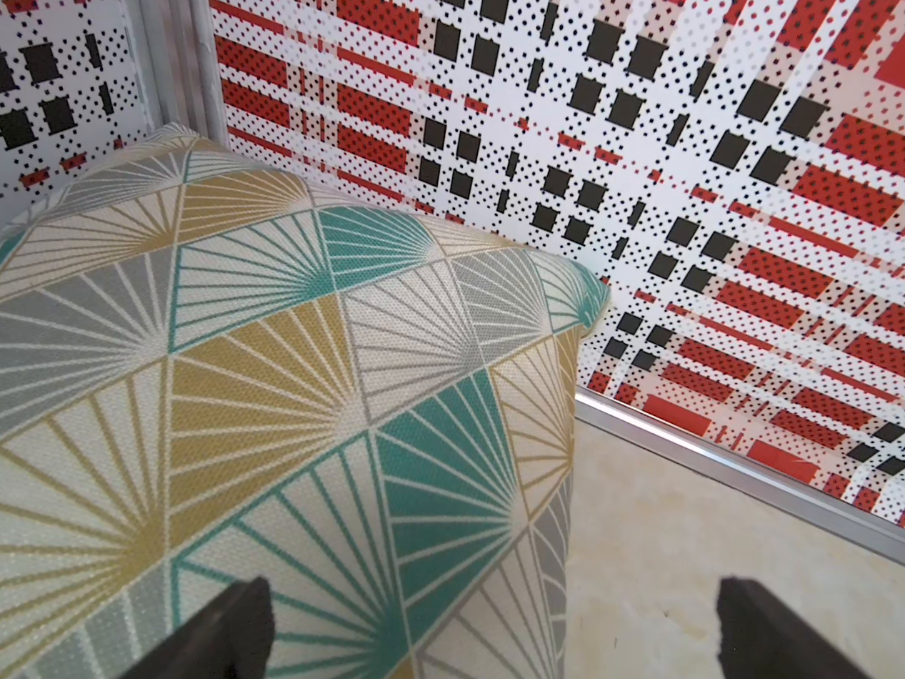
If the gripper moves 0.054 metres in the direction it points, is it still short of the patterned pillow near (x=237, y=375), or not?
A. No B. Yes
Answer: B
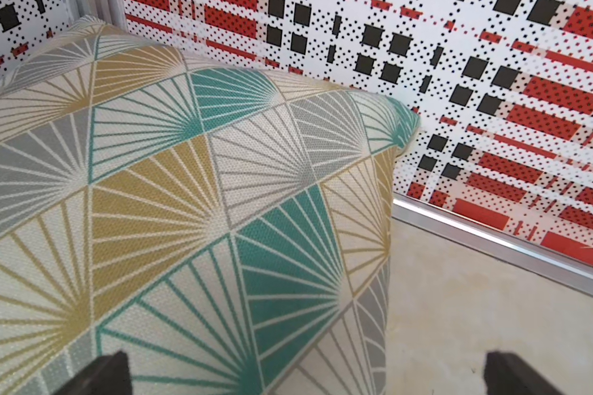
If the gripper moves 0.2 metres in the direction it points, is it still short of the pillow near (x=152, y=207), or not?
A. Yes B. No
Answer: B
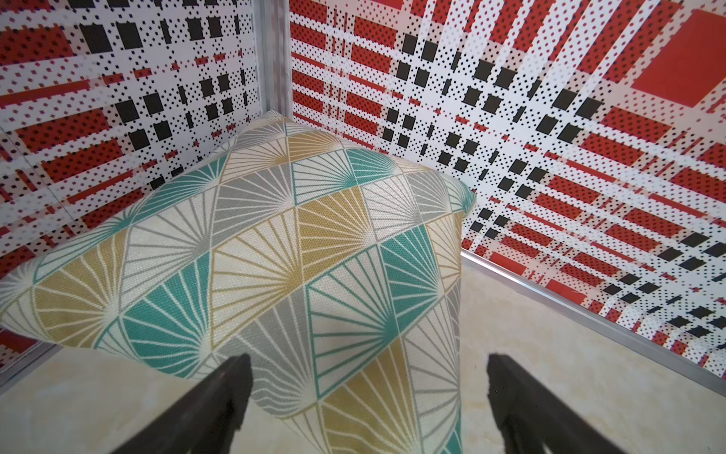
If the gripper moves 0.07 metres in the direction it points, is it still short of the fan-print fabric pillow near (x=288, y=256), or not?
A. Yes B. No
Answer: A
